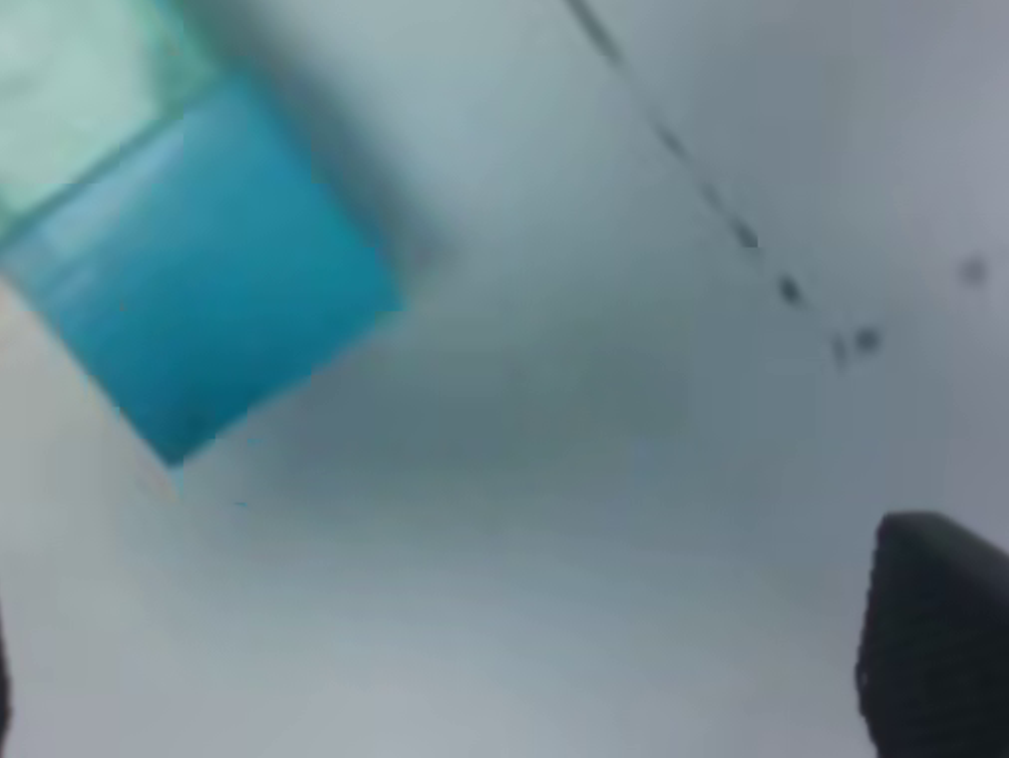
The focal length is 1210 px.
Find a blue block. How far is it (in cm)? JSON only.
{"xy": [200, 274], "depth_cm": 15.7}
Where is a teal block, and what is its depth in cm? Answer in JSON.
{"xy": [4, 30], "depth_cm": 14.9}
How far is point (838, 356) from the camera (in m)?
0.181
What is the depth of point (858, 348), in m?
0.182
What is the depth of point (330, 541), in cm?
18.2
